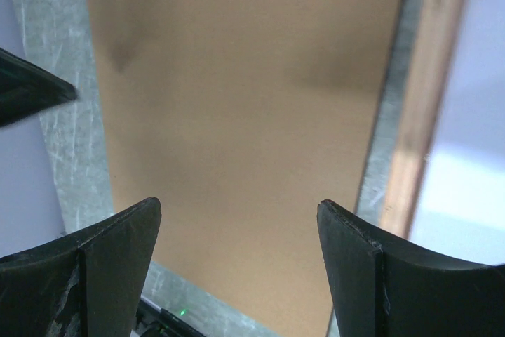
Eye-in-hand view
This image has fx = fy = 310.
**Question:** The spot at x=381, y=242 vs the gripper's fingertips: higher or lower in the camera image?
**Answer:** lower

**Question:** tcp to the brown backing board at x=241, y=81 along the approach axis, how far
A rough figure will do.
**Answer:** 5in

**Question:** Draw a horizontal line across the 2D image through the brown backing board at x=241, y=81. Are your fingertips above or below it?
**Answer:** below

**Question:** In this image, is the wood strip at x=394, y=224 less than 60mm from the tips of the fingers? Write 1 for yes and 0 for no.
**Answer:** 0

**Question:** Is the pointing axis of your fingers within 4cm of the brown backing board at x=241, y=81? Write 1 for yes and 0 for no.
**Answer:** 1

